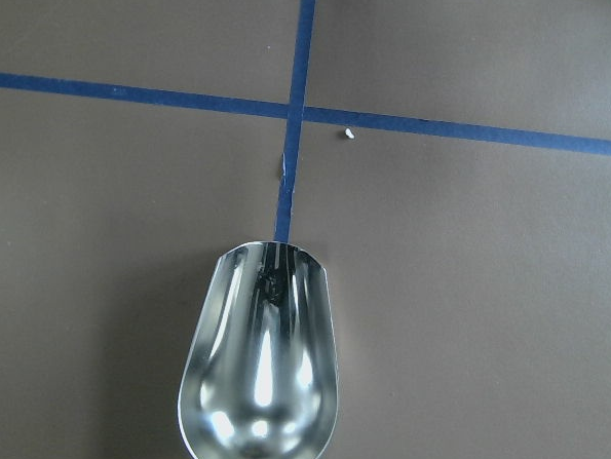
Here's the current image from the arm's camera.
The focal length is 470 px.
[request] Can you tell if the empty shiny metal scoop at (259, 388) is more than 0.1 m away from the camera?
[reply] yes
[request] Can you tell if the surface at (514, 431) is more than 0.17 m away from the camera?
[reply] yes
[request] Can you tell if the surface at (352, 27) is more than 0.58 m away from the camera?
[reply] no
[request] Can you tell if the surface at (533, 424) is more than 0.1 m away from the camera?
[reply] yes
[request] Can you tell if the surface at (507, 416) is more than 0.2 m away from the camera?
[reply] yes
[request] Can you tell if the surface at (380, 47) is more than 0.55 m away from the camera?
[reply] no
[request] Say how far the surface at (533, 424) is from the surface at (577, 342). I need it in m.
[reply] 0.065
